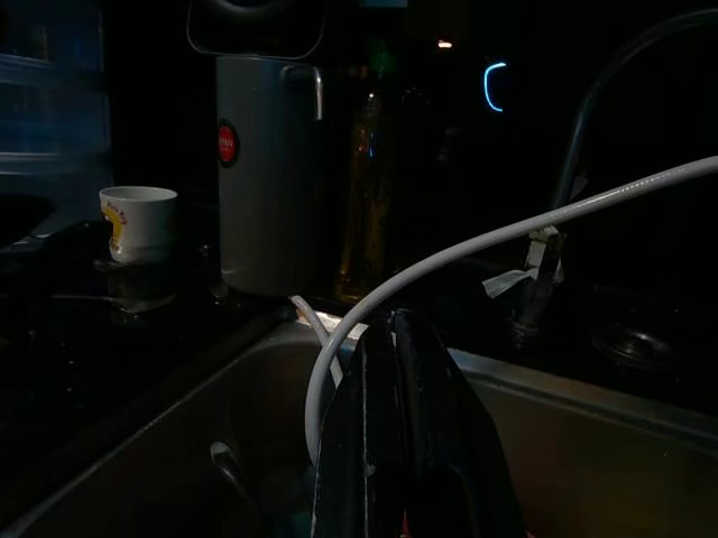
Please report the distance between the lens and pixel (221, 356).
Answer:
I'd estimate 416 mm.
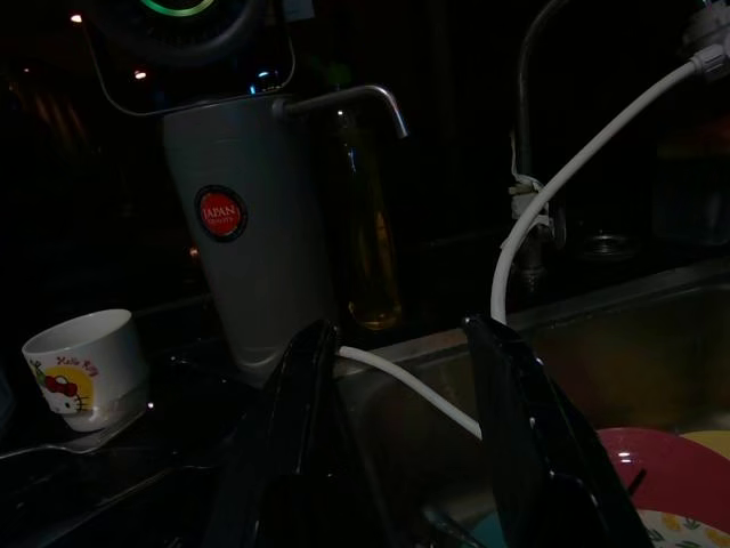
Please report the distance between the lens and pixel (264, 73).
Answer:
I'd estimate 369 mm.
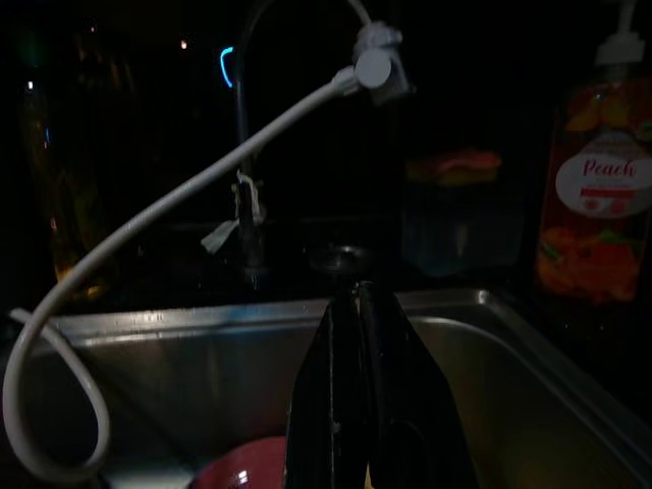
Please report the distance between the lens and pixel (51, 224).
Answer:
I'd estimate 430 mm.
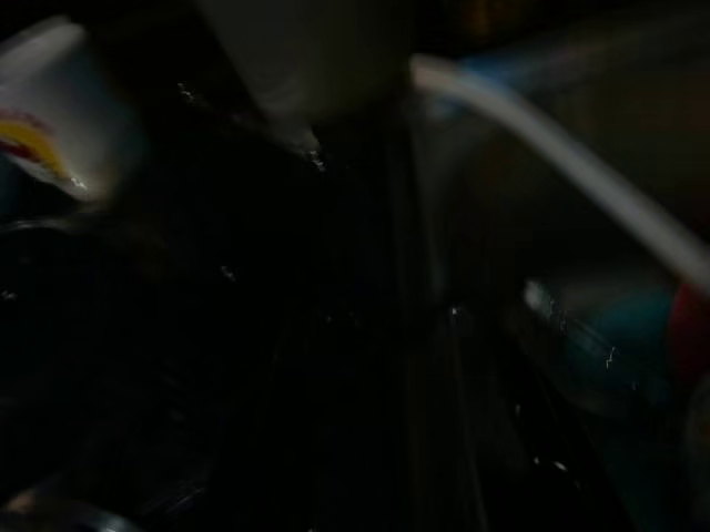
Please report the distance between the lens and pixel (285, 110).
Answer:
I'd estimate 261 mm.
